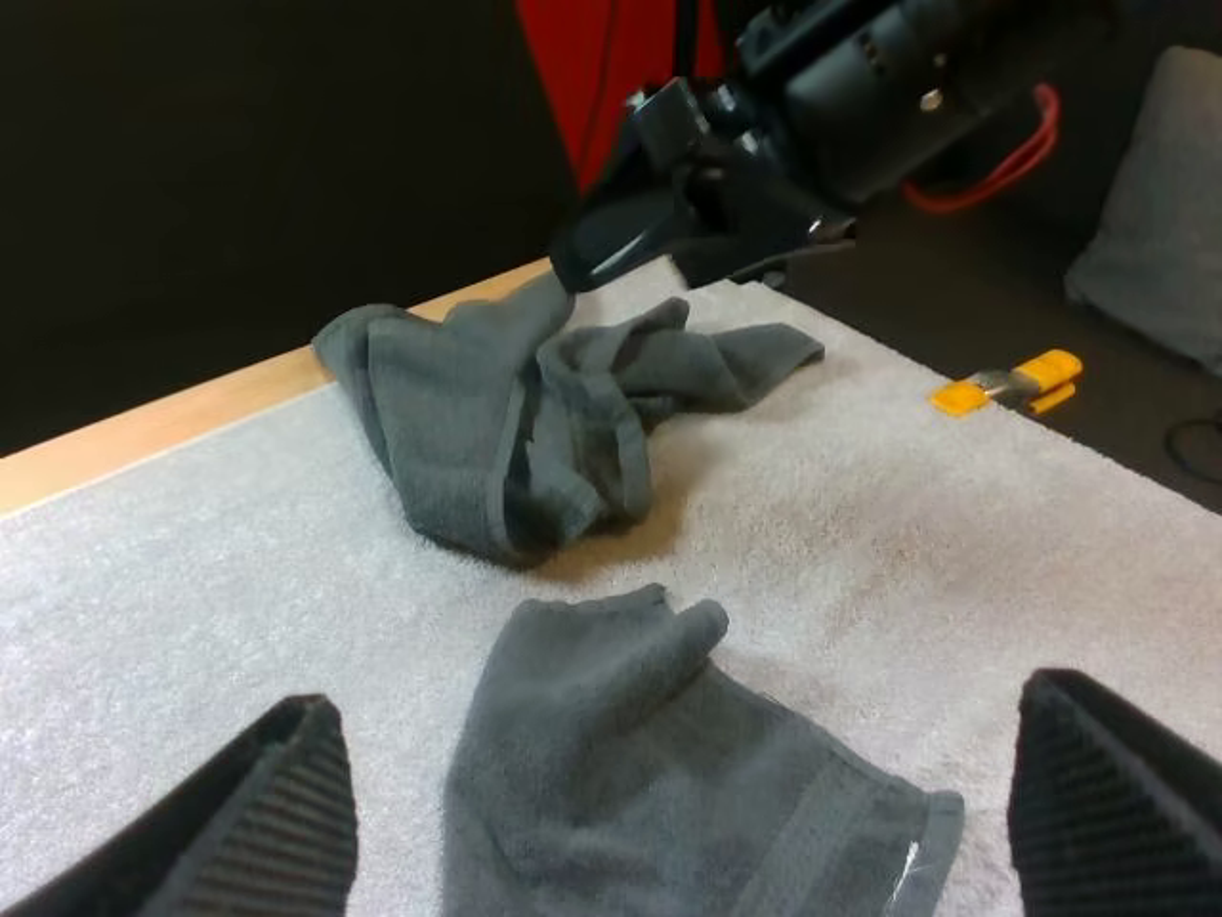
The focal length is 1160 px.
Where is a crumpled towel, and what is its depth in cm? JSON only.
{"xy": [516, 421], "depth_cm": 65.1}
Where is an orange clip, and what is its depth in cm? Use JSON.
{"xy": [1003, 386], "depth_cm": 78.7}
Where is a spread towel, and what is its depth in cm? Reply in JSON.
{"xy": [650, 784], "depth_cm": 50.7}
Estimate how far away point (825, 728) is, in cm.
53.8
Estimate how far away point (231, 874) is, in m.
0.077
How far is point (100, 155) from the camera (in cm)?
104.1
